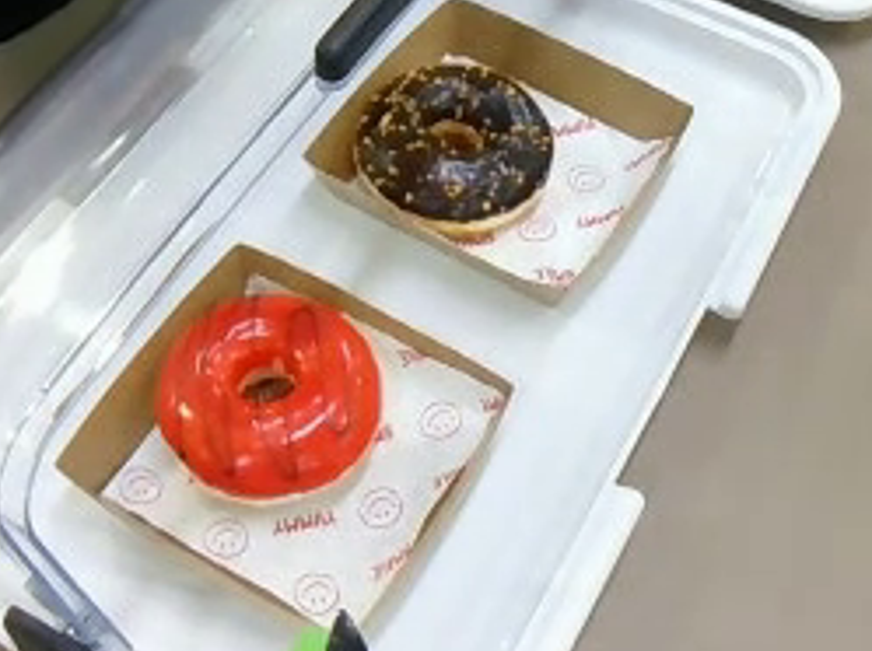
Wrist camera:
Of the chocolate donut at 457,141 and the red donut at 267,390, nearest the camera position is the red donut.
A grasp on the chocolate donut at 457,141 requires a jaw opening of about 0.09 m.
